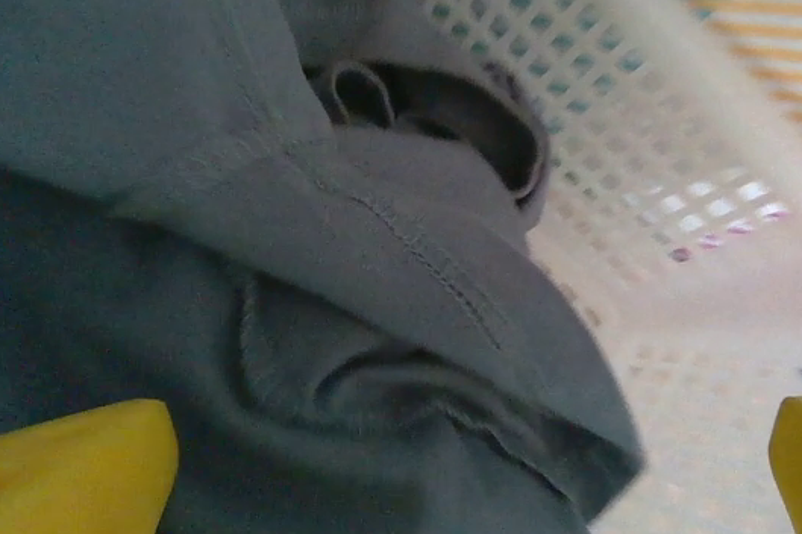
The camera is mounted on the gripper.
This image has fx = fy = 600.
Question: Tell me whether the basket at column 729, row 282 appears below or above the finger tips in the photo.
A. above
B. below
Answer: A

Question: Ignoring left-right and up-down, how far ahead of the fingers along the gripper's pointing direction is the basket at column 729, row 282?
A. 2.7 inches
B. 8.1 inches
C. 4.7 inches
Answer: C

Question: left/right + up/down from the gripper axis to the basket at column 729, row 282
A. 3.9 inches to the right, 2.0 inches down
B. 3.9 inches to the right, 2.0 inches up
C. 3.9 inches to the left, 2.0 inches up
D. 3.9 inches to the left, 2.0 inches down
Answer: A

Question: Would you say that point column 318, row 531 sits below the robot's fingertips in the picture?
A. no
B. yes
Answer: B

